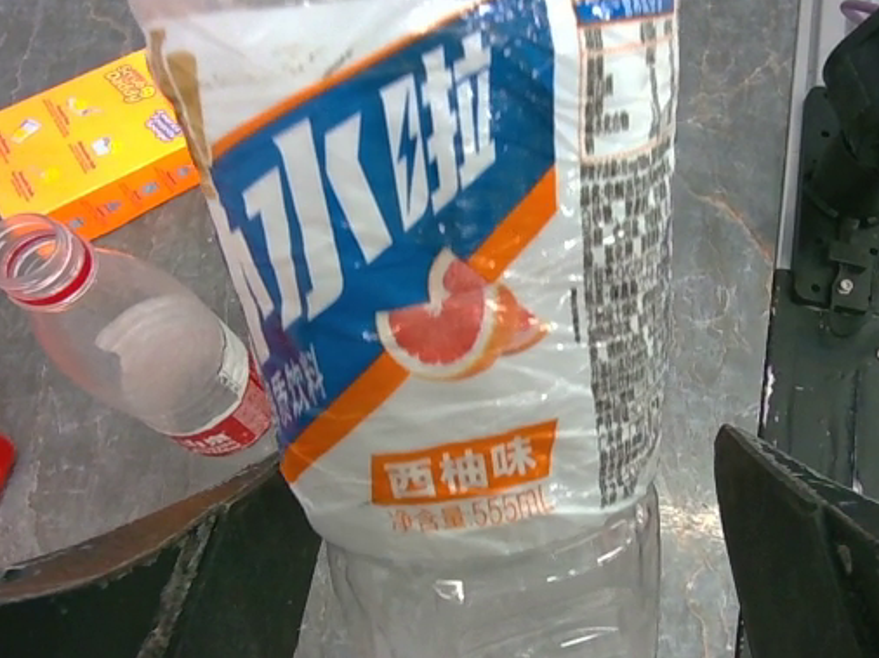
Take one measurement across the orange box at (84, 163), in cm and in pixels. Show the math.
Actual size ≈ 11.2 cm
Endpoints: (51, 89), (113, 229)
Size in pixels = √((113 - 51)² + (229 - 89)²) = 153 px
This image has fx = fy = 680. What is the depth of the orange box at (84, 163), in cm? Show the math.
Depth = focal length × actual size / size in pixels = 680 × 11.2 / 153 = 49.8 cm
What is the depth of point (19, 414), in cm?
44.7
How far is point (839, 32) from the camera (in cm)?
58.0
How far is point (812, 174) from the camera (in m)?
0.495
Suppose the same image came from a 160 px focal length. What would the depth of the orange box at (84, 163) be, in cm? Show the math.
Depth = focal length × actual size / size in pixels = 160 × 11.2 / 153 = 11.7 cm
